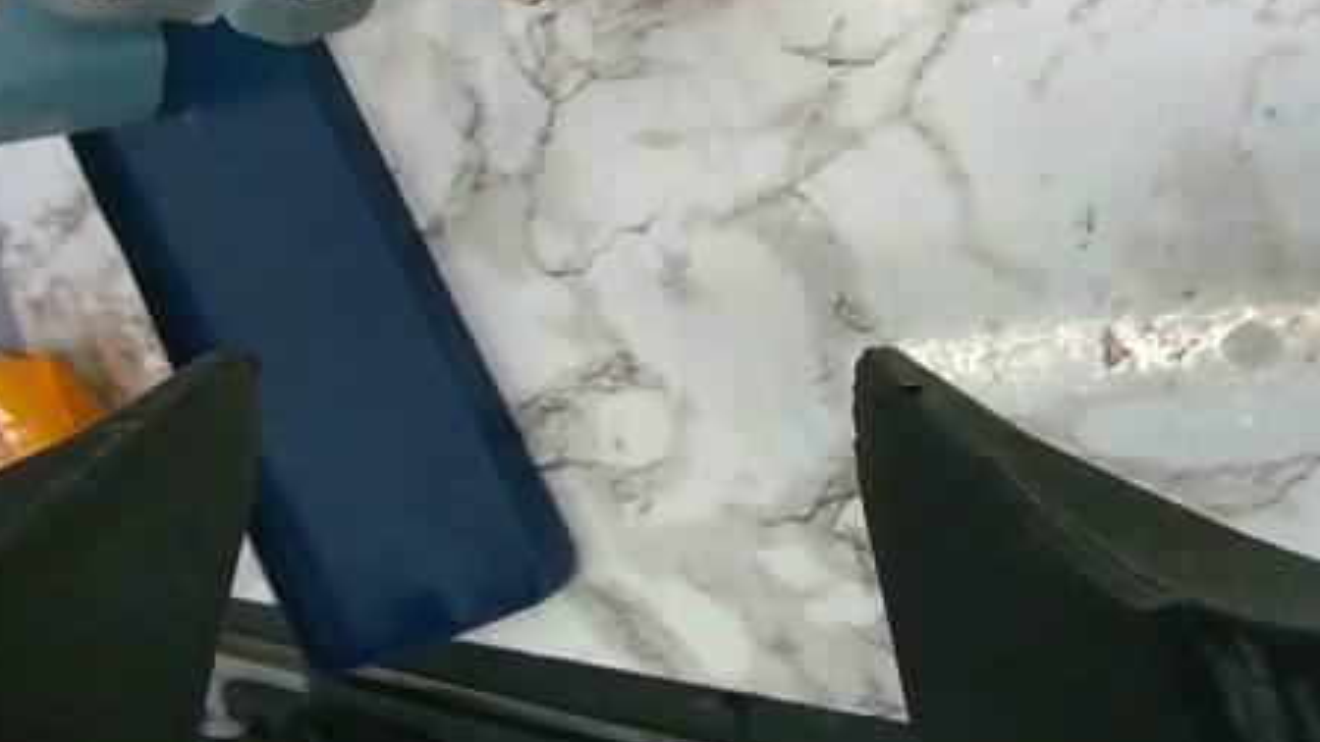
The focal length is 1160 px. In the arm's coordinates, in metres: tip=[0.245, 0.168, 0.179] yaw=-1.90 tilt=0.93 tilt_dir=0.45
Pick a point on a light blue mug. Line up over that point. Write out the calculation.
Light blue mug: pixel (33, 72)
Where the gripper would land: (1064, 169)
Error right in the image ≈ -0.409 m
Error up in the image ≈ -0.002 m
Image right, in the arm's axes = (cos(yaw), sin(yaw)) = (cos(-1.90), sin(-1.90)) = (-0.323, -0.946)
Image up, in the arm's axes = (-sin(yaw), cos(yaw)) = (0.946, -0.323)
Move = error right × image right + error up × image up = -0.409 × (-0.323, -0.946) + (-0.002) × (0.946, -0.323) = (0.130, 0.388) m
Goal = tip + move = (0.245, 0.168) + (0.130, 0.388) = (0.375, 0.556) m
Length of the move = √(0.130² + 0.388²) = 0.409 m
Lined up already (within 0.02 m)? 0.409 ≥ 0.02, so no
